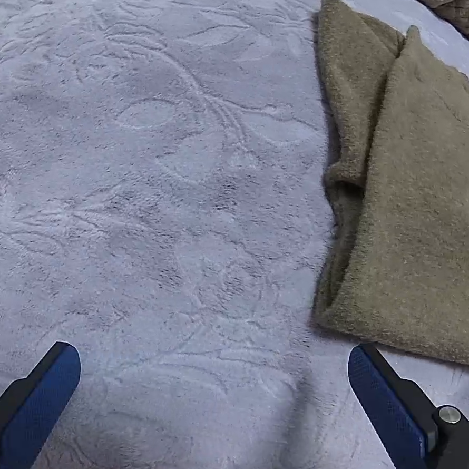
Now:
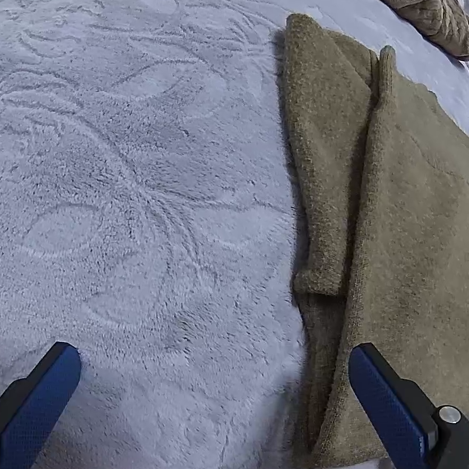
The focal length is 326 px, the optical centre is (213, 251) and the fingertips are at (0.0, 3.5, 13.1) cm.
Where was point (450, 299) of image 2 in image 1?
out of view
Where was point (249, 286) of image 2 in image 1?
[287, 174]
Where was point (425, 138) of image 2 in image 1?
[451, 98]
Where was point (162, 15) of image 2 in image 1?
out of view
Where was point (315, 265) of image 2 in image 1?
[342, 157]
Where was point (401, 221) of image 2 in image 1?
[421, 141]
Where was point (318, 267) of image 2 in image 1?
[344, 159]
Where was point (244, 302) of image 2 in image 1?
[282, 184]
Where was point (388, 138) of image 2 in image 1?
[407, 80]
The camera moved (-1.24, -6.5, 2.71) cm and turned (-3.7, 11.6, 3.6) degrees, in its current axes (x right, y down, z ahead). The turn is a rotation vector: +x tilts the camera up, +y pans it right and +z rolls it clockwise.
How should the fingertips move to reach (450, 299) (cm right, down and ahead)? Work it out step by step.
Match in image 1: out of view, so can't triangulate
Depth by eye ≈ 16.2 cm
Right of the camera ≈ 14.7 cm
Down from the camera ≈ 3.0 cm
From the fingertips = (right, down, depth) - fingertips = (14.7, 3.0, 16.2) - (0.0, 3.5, 13.1) = (14.7, -0.5, 3.1) cm
Between the fingers? no
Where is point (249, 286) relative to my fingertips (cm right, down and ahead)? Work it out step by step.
Match in image 1: (287, 174)
Lens distortion: small
With the camera's turn undone = (287, 174) rotated by (3.7, -11.6, -3.6) degrees = (215, 151)
Parallax in y = 151 - 286 = -135 px
Pixels from centre = 151 - 251 = -100 px
Depth = (focal length · move down - pixels from centre · move ahead) / parallax = (326 · (-6.5) - (-100) · 2.71) / (-135) = (-2119 - (-271)) / (-135) = -1848 / (-135) = 13.7 cm
Right of the camera = (x - centre x) · depth / focal length = (249 - 213) · 13.7 / 326 = 1.5 cm
Down from the camera = (y - centre y) · depth / focal length = (286 - 251) · 13.7 / 326 = 1.5 cm
From the fingertips = (right, down, depth) - fingertips = (1.5, 1.5, 13.7) - (0.0, 3.5, 13.1) = (1.5, -2.0, 0.6) cm
Between the fingers? maybe
